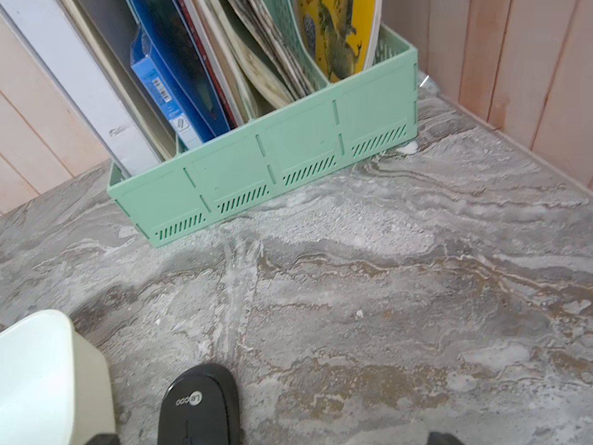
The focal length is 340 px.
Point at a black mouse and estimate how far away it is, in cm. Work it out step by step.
Location: (199, 441)
Edge pixels: (157, 441), (240, 444)
Apparent size = sqrt((240 - 157)^2 + (444 - 441)^2) = 83 px
Real size: about 6.0 cm
Distance = focal length * real size / apparent size = 340 * 6.0 / 83 = 24.6 cm
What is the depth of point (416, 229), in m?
0.306
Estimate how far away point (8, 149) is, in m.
0.538
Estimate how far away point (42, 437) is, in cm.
30.8
